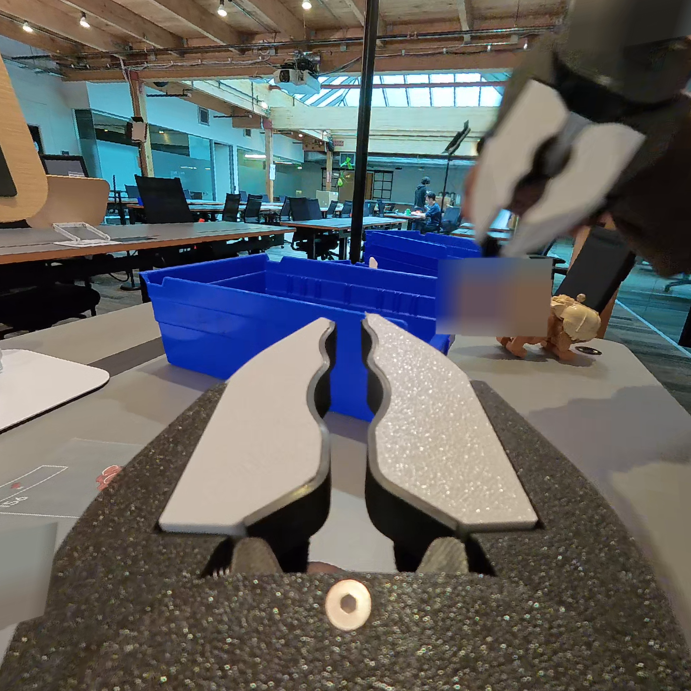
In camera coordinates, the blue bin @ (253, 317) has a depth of thirty-four centimetres.
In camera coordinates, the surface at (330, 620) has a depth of five centimetres.
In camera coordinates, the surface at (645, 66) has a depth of nineteen centimetres.
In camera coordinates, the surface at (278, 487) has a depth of seven centimetres.
